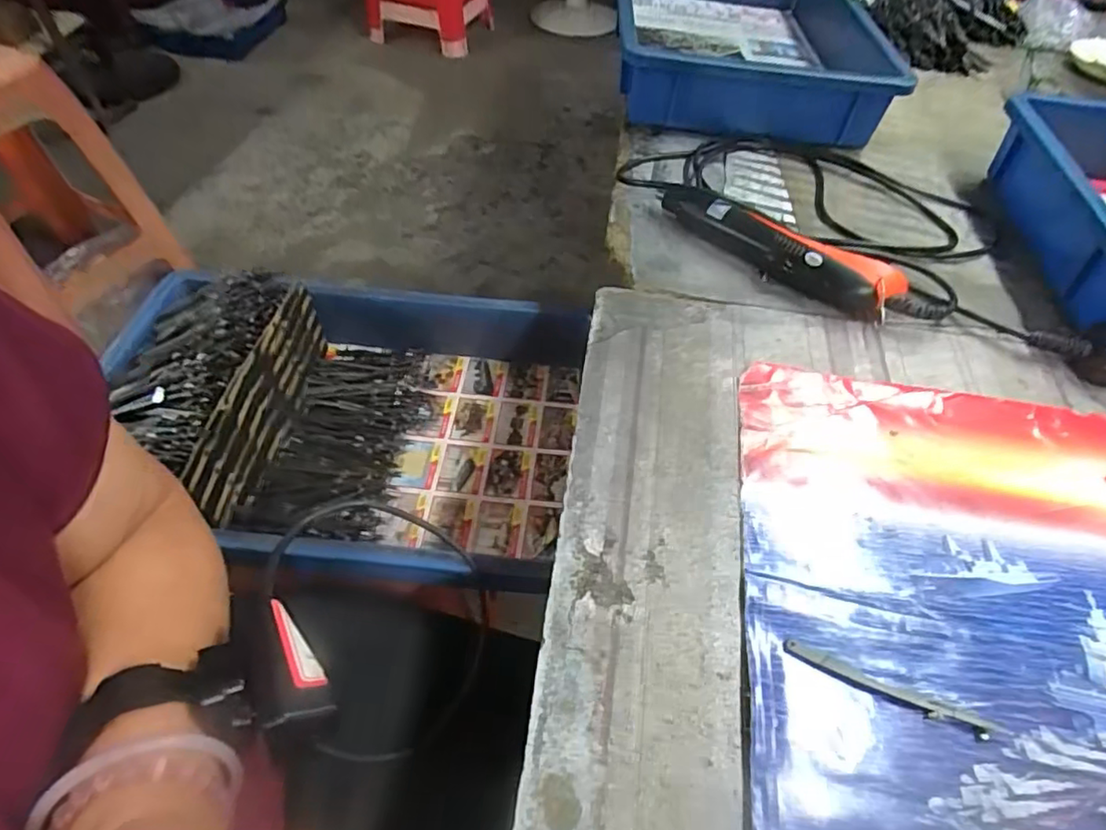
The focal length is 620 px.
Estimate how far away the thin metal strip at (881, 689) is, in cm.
30.1
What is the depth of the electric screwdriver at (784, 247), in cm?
49.8
